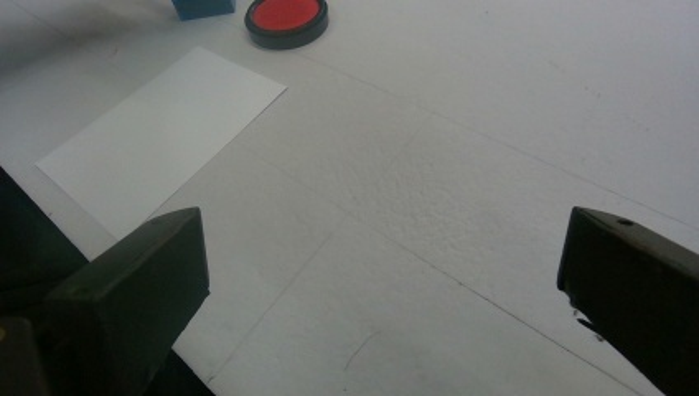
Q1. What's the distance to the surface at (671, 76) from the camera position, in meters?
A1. 0.233 m

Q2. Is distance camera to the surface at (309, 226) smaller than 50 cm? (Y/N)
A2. Y

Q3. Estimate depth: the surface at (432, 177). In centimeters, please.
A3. 20.9 cm

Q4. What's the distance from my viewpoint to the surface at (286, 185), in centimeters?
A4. 21.6 cm

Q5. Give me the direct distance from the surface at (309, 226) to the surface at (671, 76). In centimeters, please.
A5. 25.4 cm

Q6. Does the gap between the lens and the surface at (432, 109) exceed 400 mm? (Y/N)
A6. N

